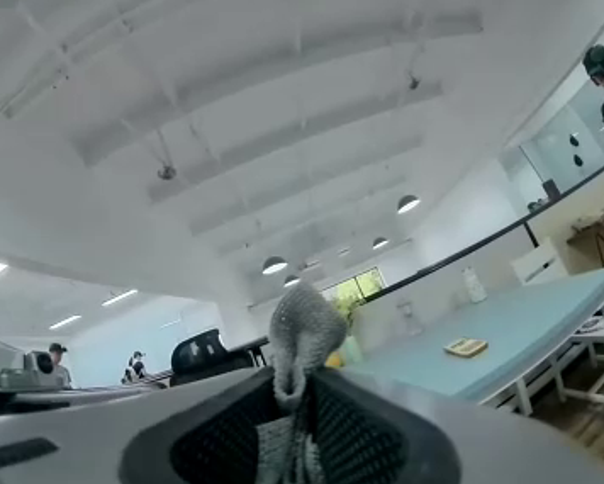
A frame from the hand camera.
Can you tell if the calculator at <467, 347> is closer to the camera than the grey knitted cloth at <299, 330>? Nope
From the viewpoint of this shot, is the spot at <163, 201> under 7.5 feet away? Nope
Estimate the real-world distance between the calculator at <467, 347> and the spot at <163, 201>. (in feet) A rough figure will do. The direct distance between the calculator at <467, 347> and the spot at <163, 201> works out to 14 feet.
Hey, which is nearer the camera, the spot at <83, 275> or the spot at <311, 87>? Comparing the spot at <83, 275> with the spot at <311, 87>, the nearer to the camera is the spot at <83, 275>.
Which is at less depth: the spot at <513, 236> or the spot at <223, 150>? Depth-wise, of the spot at <513, 236> and the spot at <223, 150>, the nearer is the spot at <513, 236>.
What's the z-distance of the spot at <408, 343> from the camera? (in feet) A rough figure will do. Measured from the camera, the spot at <408, 343> is 3 feet away.
